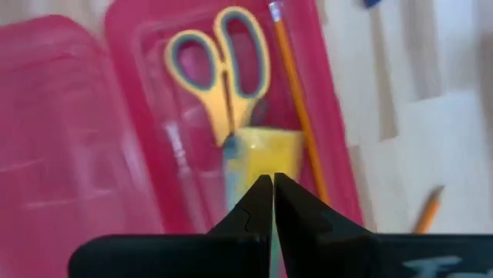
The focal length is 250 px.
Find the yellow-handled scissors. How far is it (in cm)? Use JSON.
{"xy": [209, 93], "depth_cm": 18.6}
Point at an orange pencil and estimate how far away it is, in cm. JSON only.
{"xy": [290, 64], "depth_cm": 19.3}
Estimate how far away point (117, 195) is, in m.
0.204
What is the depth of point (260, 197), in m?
0.081
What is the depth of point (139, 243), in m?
0.035
